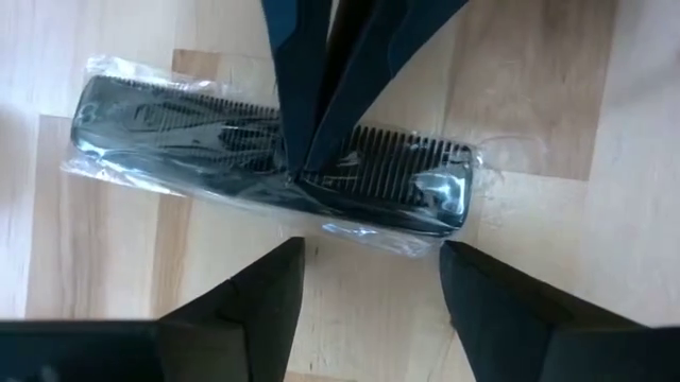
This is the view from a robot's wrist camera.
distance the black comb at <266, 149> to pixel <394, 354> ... 7.5 centimetres.
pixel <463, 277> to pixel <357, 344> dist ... 4.1 centimetres.
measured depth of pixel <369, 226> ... 9.6 centimetres.
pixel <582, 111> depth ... 9.8 centimetres.
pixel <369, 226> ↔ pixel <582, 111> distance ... 7.0 centimetres.
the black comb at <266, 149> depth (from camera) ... 10.4 centimetres.
